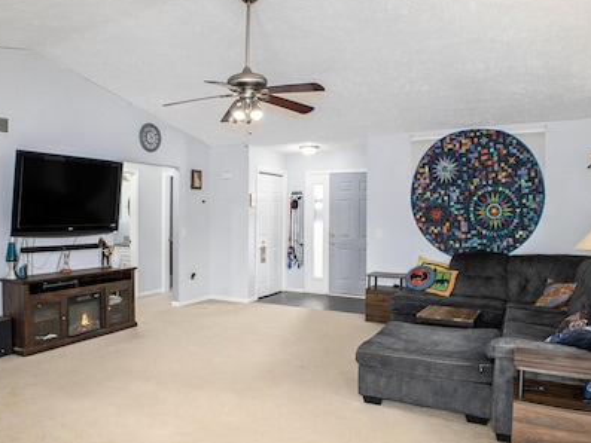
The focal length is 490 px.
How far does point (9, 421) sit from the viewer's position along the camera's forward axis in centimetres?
302

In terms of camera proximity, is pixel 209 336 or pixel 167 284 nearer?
pixel 209 336

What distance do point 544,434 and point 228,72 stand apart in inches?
156

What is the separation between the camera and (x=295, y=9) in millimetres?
3871

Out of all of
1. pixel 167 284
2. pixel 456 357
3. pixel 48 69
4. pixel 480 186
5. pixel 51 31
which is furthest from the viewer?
pixel 167 284

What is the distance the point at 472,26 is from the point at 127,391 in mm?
3820

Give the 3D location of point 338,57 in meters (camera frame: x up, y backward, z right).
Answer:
(1.51, -4.58, 0.39)

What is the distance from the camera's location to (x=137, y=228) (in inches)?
296

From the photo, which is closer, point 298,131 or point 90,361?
point 90,361

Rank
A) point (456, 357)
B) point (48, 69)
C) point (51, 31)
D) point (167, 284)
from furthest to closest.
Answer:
point (167, 284), point (48, 69), point (51, 31), point (456, 357)

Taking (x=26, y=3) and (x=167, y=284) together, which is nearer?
(x=26, y=3)

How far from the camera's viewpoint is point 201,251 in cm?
729

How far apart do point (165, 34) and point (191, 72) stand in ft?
2.14

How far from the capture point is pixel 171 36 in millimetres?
4361

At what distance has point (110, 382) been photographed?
148 inches

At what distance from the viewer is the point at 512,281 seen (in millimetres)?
5460

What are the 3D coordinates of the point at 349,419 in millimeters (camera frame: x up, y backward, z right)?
(-1273, -3188, 337)

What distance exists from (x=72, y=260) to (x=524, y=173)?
5.20 metres

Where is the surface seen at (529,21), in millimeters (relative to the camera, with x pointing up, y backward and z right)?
(1481, -3784, 1719)

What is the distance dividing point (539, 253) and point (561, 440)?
3.70 meters

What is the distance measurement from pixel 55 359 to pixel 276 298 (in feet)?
12.5

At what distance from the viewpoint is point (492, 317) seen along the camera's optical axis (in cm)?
513

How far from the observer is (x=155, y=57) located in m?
4.76
